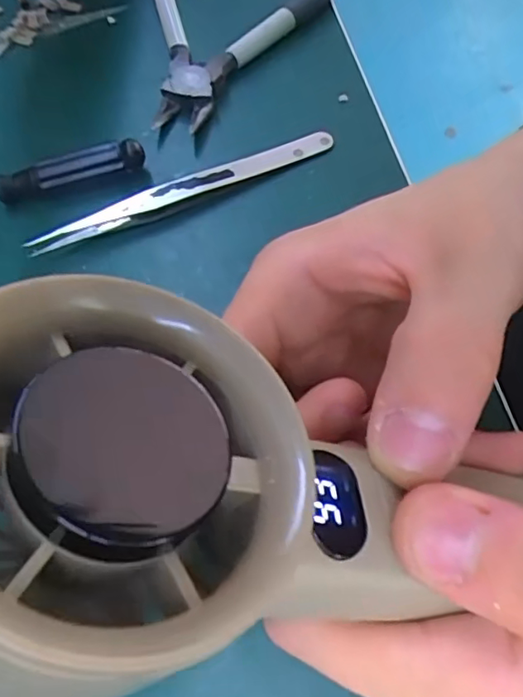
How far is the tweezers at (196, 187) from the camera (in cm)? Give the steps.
Edge pixels: (29, 251), (330, 135)
Actual size parallel to the image plane ≈ 13.2 cm
Size in the image = sqrt((330 - 29)^2 + (251 - 135)^2) = 323 px
Focal length ≈ 550 px
Distance = focal length * actual size / size in the image = 550 * 13.2 / 323 = 22.5 cm
